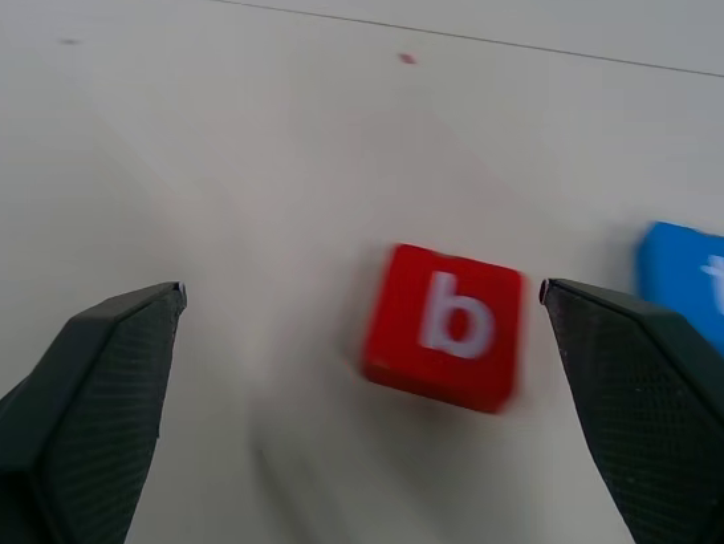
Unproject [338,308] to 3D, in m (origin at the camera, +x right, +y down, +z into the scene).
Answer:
(-0.006, 0.009, 0.132)

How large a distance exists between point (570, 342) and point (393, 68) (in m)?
0.14

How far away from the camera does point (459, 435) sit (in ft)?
0.38

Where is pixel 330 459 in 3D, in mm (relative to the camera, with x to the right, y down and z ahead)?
(-7, 39, 110)

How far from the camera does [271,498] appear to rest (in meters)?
0.10

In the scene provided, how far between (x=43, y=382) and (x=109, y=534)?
0.074 feet

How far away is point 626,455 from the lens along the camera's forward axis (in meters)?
0.08

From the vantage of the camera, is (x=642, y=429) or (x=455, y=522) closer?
(x=642, y=429)

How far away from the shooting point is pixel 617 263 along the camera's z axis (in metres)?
0.14

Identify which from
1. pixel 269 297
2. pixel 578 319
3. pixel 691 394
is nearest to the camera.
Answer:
pixel 691 394

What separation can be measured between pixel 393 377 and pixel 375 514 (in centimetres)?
2.7

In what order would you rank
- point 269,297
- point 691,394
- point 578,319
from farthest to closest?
point 269,297 > point 578,319 > point 691,394

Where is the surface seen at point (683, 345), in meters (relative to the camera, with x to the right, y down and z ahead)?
(0.042, 0.010, 0.070)

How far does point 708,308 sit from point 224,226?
0.403 ft

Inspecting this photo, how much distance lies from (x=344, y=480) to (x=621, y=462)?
0.05 metres

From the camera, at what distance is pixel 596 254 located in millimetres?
142

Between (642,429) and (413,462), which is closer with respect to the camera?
(642,429)

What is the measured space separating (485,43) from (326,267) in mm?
125

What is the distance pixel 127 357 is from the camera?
75 millimetres

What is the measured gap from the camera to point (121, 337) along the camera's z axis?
0.07 m

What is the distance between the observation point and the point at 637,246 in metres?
0.14

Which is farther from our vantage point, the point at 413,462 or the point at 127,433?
the point at 413,462

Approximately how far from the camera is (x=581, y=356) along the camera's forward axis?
0.09 metres
